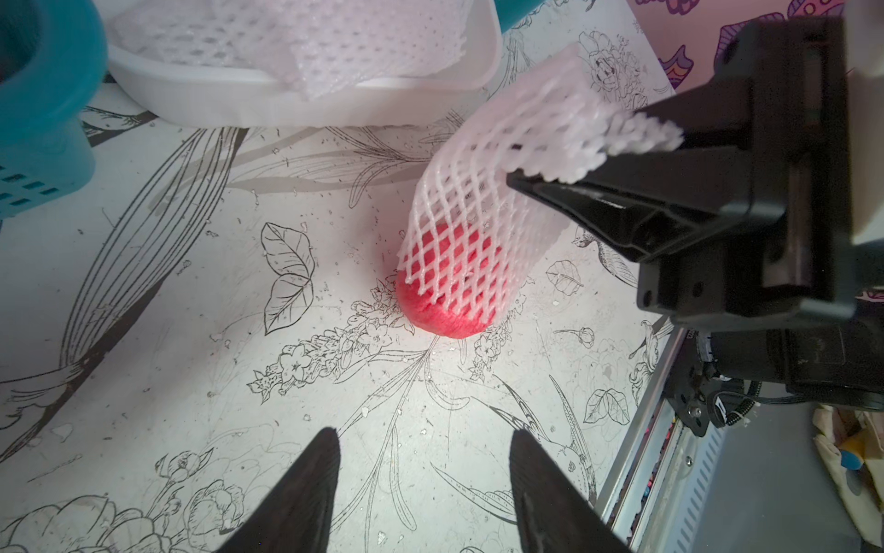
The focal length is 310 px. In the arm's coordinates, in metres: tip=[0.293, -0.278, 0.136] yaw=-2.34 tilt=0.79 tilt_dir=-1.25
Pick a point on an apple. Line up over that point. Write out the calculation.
Apple: at (445, 314)
Where the gripper would land: (348, 391)
Offset right in the picture ≈ 0.042 m
Offset up in the picture ≈ 0.045 m
Picture right, in the arm's axes = (cos(yaw), sin(yaw)) = (cos(-2.34), sin(-2.34)) = (-0.696, -0.718)
Picture up, in the arm's axes = (-sin(yaw), cos(yaw)) = (0.718, -0.696)
Move = offset right · picture right + offset up · picture up = 0.042 · (-0.696, -0.718) + 0.045 · (0.718, -0.696) = (0.003, -0.061) m
Target = tip + move = (0.293, -0.278) + (0.003, -0.061) = (0.296, -0.339) m
Distance to move = √(0.003² + (-0.061)²) = 0.061 m
Already lined up (within 0.02 m)? 0.061 ≥ 0.02, so no
